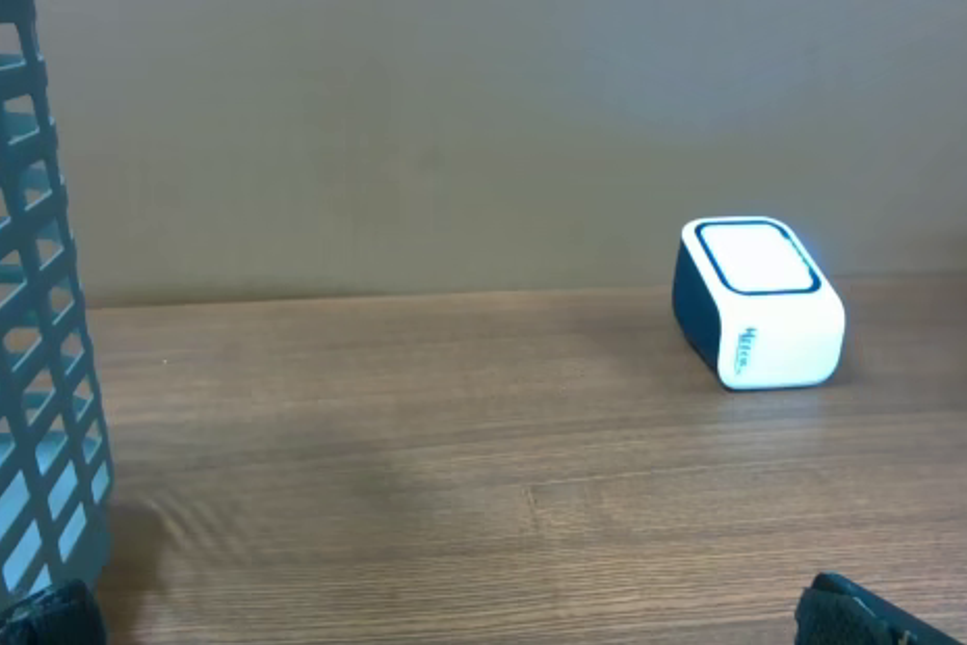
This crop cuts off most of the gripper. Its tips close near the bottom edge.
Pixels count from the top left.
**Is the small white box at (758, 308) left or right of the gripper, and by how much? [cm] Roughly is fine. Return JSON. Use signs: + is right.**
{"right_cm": 20}

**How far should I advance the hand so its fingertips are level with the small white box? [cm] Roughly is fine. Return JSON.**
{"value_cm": 35}

